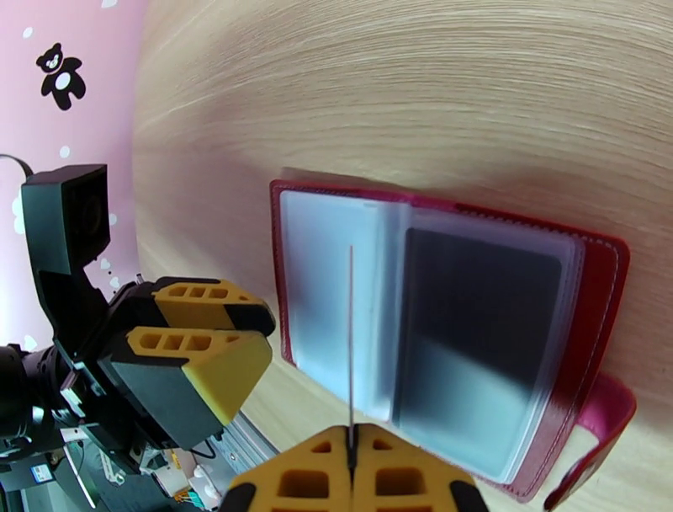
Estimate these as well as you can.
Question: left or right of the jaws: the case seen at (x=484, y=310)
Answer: right

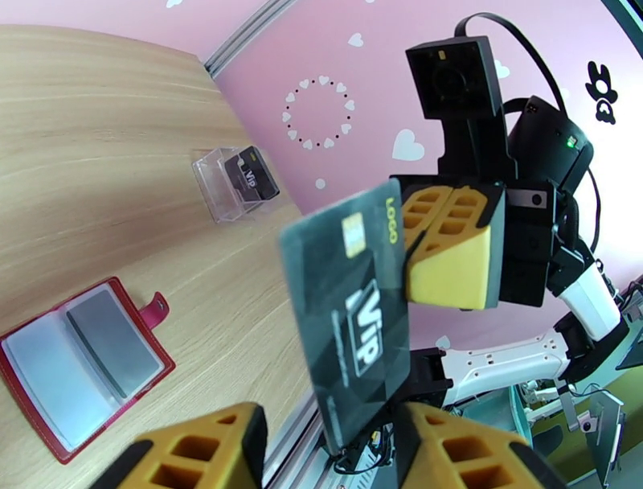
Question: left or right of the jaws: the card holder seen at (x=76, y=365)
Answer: left

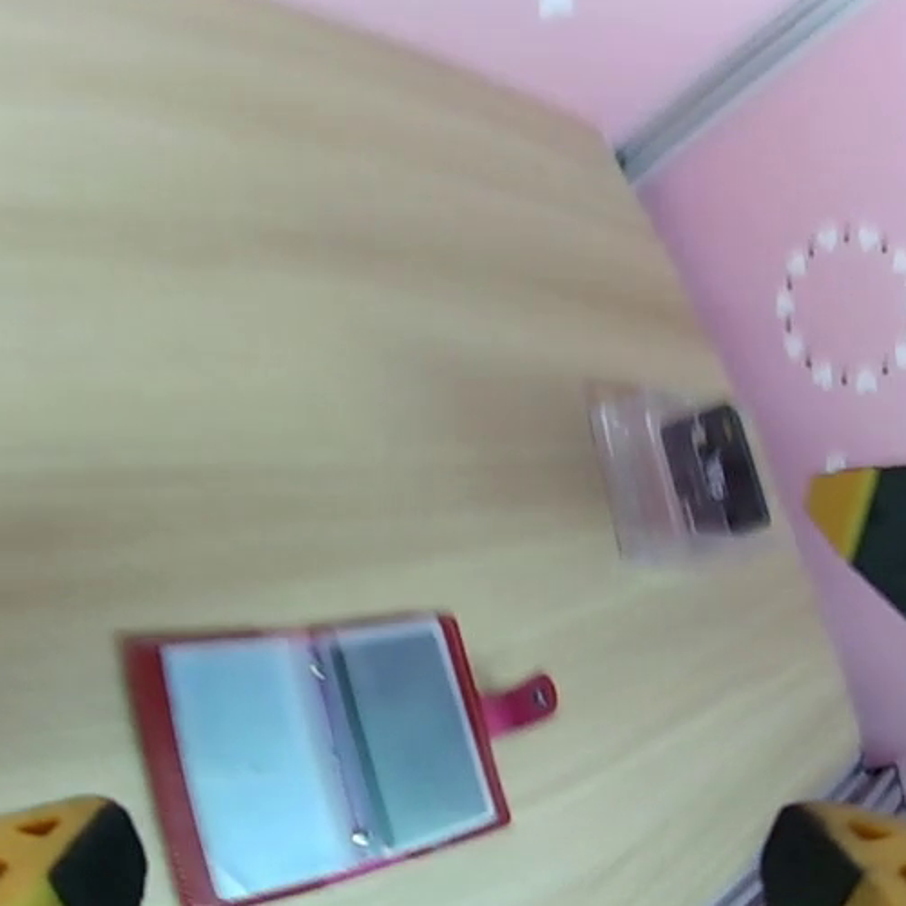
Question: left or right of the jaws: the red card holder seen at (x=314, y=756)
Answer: left

